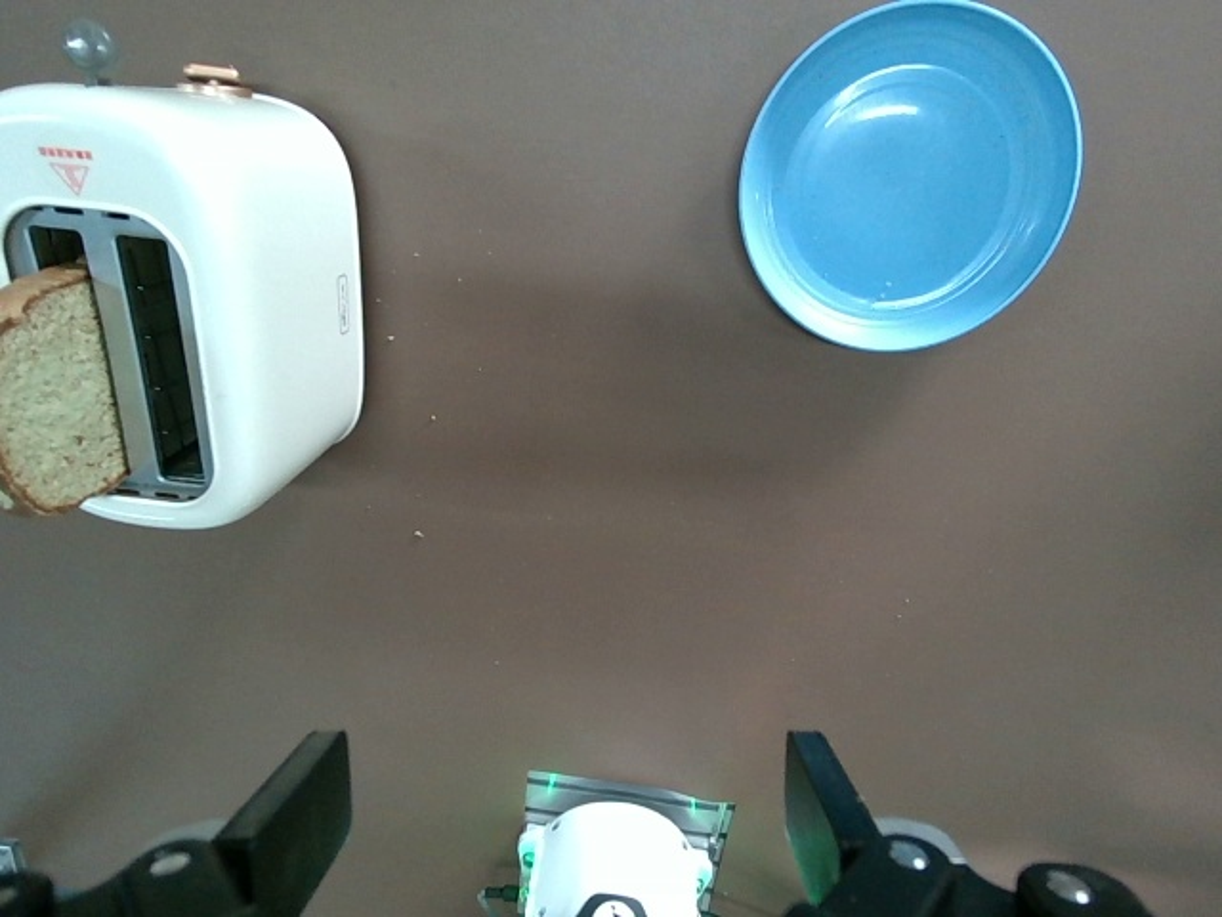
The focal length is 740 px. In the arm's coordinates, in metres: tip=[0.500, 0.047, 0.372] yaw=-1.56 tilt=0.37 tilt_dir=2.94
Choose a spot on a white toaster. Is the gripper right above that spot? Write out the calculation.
White toaster: at (201, 195)
Spot straight below the gripper: (643, 316)
Error right in the image ≈ -0.196 m
Error up in the image ≈ 0.097 m
Image right, in the arm's axes = (cos(yaw), sin(yaw)) = (cos(-1.56), sin(-1.56)) = (0.011, -1.000)
Image up, in the arm's axes = (-sin(yaw), cos(yaw)) = (1.000, 0.011)
Move = error right * image right + error up * image up = -0.196 * (0.011, -1.000) + 0.097 * (1.000, 0.011) = (0.095, 0.197) m
Target = tip + move = (0.500, 0.047) + (0.095, 0.197) = (0.595, 0.244) m
Distance to move = sqrt(0.095^2 + 0.197^2) = 0.219 m
Lined up (within 0.02 m)? 0.219 >= 0.02, so no
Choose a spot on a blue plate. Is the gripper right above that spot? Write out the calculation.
Blue plate: at (913, 157)
Spot straight below the gripper: (643, 316)
Error right in the image ≈ 0.166 m
Error up in the image ≈ 0.099 m
Image right, in the arm's axes = (cos(yaw), sin(yaw)) = (cos(-1.56), sin(-1.56)) = (0.011, -1.000)
Image up, in the arm's axes = (-sin(yaw), cos(yaw)) = (1.000, 0.011)
Move = error right * image right + error up * image up = 0.166 * (0.011, -1.000) + 0.099 * (1.000, 0.011) = (0.101, -0.165) m
Target = tip + move = (0.500, 0.047) + (0.101, -0.165) = (0.601, -0.118) m
Distance to move = sqrt(0.101^2 + (-0.165)^2) = 0.193 m
Lined up (within 0.02 m)? 0.193 >= 0.02, so no
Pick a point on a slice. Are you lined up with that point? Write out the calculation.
Slice: at (62, 434)
Spot straight below the gripper: (643, 316)
Error right in the image ≈ -0.271 m
Error up in the image ≈ -0.007 m
Image right, in the arm's axes = (cos(yaw), sin(yaw)) = (cos(-1.56), sin(-1.56)) = (0.011, -1.000)
Image up, in the arm's axes = (-sin(yaw), cos(yaw)) = (1.000, 0.011)
Move = error right * image right + error up * image up = -0.271 * (0.011, -1.000) + (-0.007) * (1.000, 0.011) = (-0.010, 0.271) m
Target = tip + move = (0.500, 0.047) + (-0.010, 0.271) = (0.490, 0.318) m
Distance to move = sqrt((-0.010)^2 + 0.271^2) = 0.271 m
Lined up (within 0.02 m)? 0.271 >= 0.02, so no
